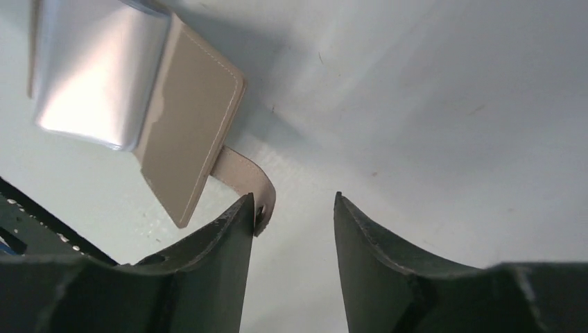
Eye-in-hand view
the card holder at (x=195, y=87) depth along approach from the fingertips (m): 0.05
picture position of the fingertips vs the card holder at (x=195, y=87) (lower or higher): lower
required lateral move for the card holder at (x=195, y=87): left
